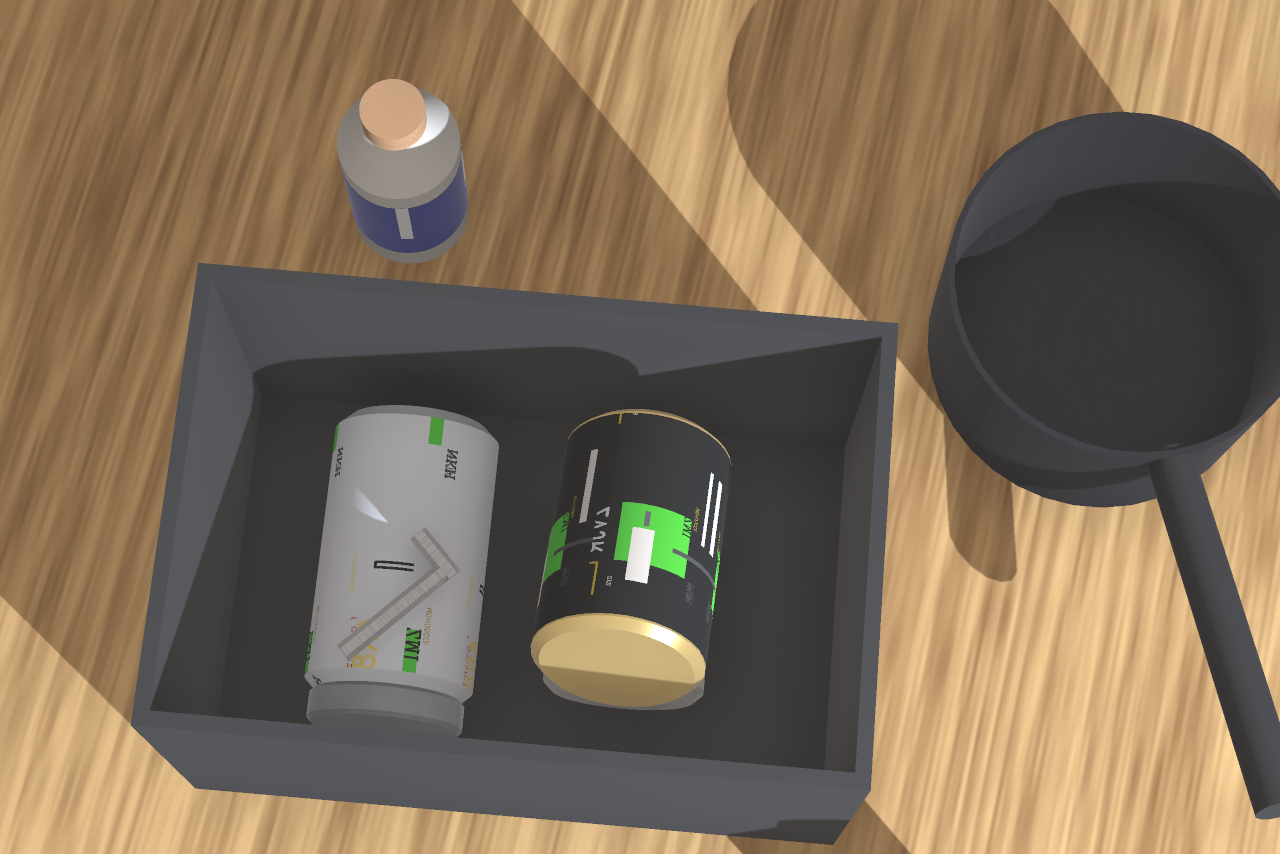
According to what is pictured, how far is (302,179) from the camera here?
126.5cm

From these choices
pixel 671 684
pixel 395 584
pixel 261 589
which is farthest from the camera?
pixel 261 589

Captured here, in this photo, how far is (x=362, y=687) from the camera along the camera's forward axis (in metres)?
1.113

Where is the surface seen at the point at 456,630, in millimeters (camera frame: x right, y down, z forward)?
(-83, 92, 1132)

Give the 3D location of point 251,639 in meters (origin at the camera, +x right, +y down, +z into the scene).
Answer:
(-0.185, 0.101, 1.193)

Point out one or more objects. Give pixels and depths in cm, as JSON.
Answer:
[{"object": "hex key", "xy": [406, 597], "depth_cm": 111.6}, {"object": "bottle", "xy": [404, 172], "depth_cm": 116.1}]

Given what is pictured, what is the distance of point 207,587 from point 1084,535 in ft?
1.381

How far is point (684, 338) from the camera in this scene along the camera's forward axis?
3.575 feet

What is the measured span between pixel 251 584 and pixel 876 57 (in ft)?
1.365

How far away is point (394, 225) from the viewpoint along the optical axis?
120.3 centimetres

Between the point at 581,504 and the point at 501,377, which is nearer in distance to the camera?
the point at 581,504

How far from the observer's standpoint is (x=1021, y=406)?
4.040 ft

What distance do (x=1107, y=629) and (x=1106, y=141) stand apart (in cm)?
23.4

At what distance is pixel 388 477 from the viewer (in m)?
1.138

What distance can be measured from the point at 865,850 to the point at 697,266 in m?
0.300

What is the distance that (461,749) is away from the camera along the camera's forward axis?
1.012 meters

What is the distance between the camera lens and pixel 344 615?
1.124 m

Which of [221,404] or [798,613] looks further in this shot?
[798,613]
